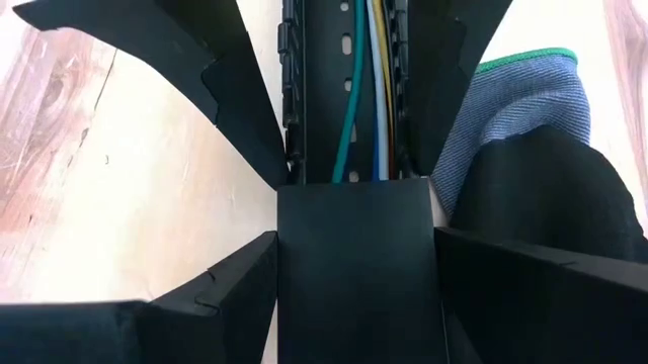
Which one is farther, camera-wise: the spot at column 371, row 263 or the spot at column 36, row 231?
The spot at column 36, row 231
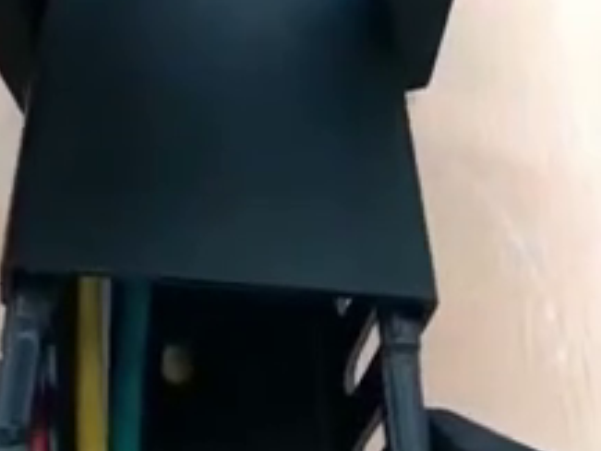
Which one is farther, camera-wise: the spot at column 1, row 208 or the closed cover @ column 222, row 100?
The spot at column 1, row 208
